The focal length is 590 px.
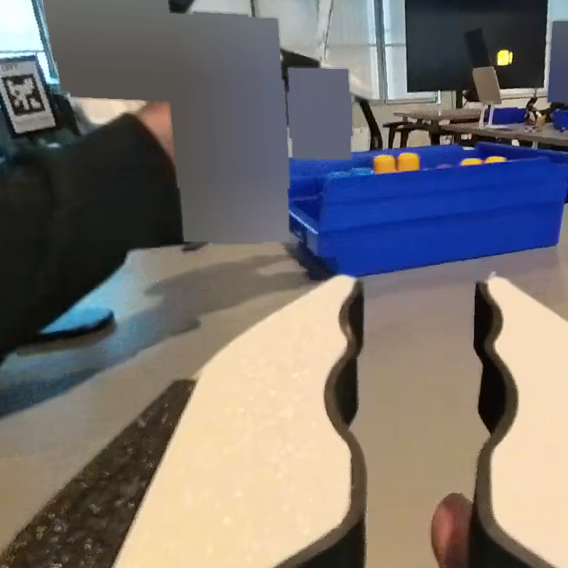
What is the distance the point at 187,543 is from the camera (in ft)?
0.229

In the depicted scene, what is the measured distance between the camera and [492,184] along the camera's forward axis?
22.97 inches

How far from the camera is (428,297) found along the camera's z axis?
1.690 ft

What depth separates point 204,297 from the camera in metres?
0.588
